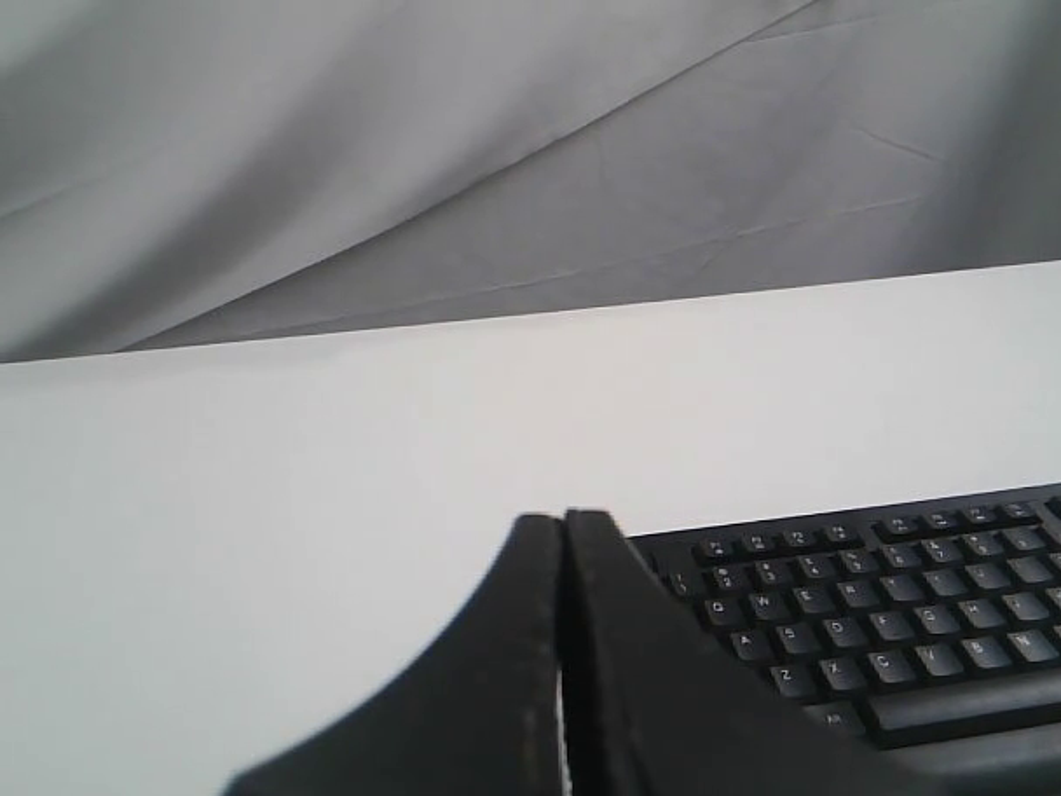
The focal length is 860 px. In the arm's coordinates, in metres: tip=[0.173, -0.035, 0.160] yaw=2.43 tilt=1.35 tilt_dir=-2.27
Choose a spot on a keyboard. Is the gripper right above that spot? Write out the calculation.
Keyboard: pixel (939, 632)
Where the gripper would land: below the picture
Error right in the picture ≈ 0.142 m
Error up in the picture ≈ 0.145 m
Picture right, in the arm's axes = (cos(yaw), sin(yaw)) = (cos(2.43), sin(2.43)) = (-0.757, 0.653)
Picture up, in the arm's axes = (-sin(yaw), cos(yaw)) = (-0.653, -0.757)
Move = error right · picture right + error up · picture up = 0.142 · (-0.757, 0.653) + 0.145 · (-0.653, -0.757) = (-0.202, -0.017) m
Target = tip + move = (0.173, -0.035) + (-0.202, -0.017) = (-0.029, -0.052) m
Distance to move = √((-0.202)² + (-0.017)²) = 0.203 m
Lined up (within 0.02 m)? 0.203 ≥ 0.02, so no
